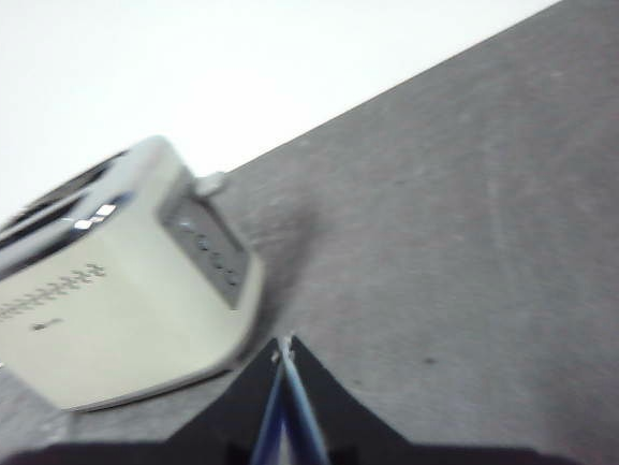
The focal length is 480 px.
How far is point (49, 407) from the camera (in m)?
0.54
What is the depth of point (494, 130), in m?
0.49
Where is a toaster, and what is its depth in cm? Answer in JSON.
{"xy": [115, 294], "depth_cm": 36.0}
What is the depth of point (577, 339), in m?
0.28
